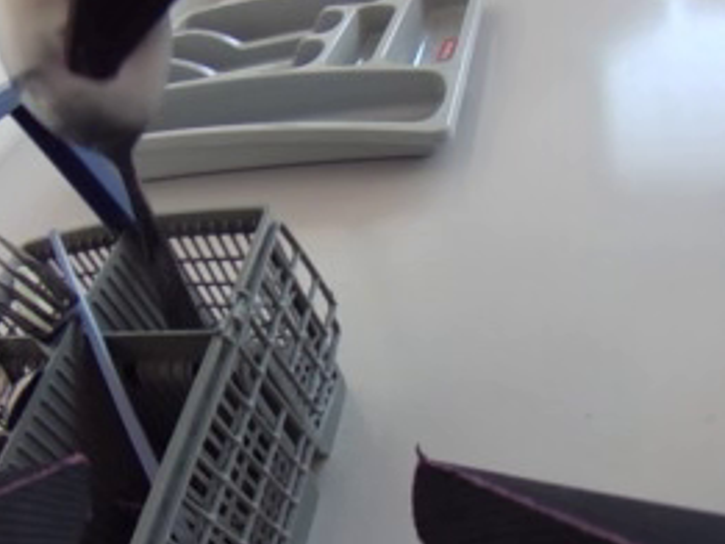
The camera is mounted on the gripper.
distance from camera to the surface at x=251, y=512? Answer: Roughly 8.1in.
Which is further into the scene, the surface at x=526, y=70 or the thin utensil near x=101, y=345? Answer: Looks like the surface at x=526, y=70.
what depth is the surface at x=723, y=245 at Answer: 12.5in from the camera.
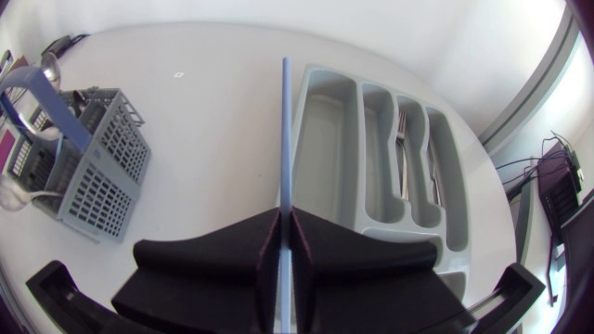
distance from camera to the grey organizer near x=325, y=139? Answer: Roughly 12.1in.
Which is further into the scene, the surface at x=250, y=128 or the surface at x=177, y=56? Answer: Looks like the surface at x=177, y=56.
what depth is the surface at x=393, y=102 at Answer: 11.8in from the camera.
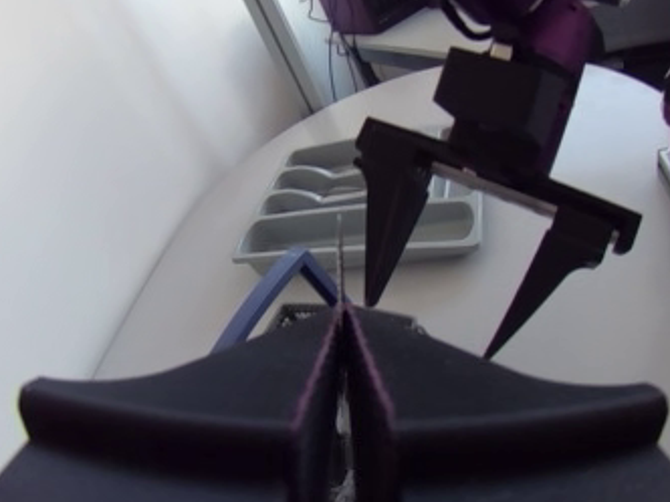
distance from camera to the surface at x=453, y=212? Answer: Roughly 23.6in.
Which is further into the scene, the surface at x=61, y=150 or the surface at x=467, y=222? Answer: Looks like the surface at x=61, y=150.
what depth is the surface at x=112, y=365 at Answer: 27.5in from the camera.
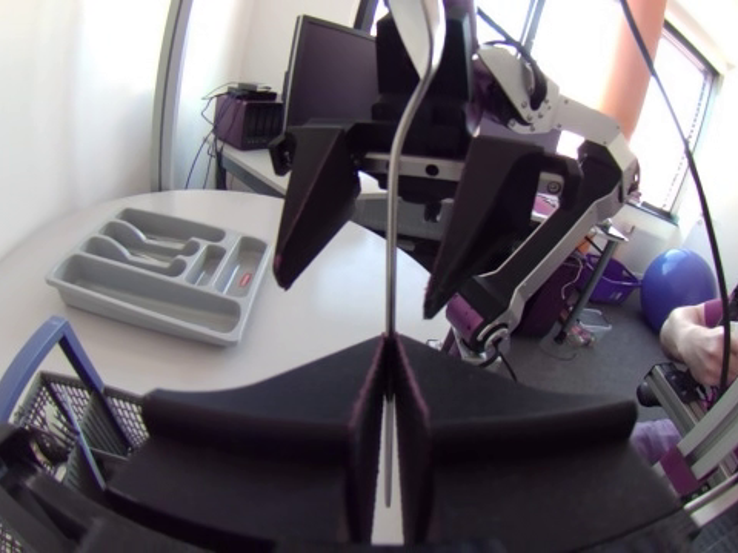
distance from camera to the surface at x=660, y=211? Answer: Roughly 97.5in.
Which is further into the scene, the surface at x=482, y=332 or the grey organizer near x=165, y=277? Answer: Looks like the grey organizer near x=165, y=277.
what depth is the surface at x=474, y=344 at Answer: 15.5in from the camera.
